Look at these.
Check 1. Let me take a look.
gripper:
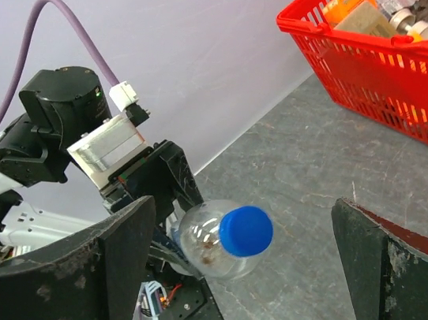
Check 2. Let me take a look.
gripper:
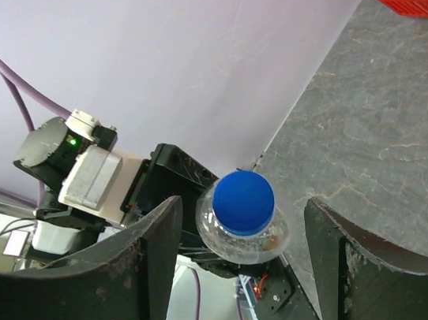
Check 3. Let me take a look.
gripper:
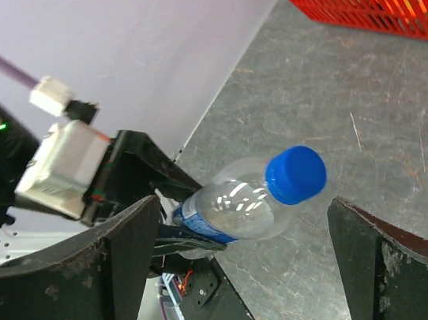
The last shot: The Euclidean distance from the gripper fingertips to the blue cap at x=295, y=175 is 34 millimetres.
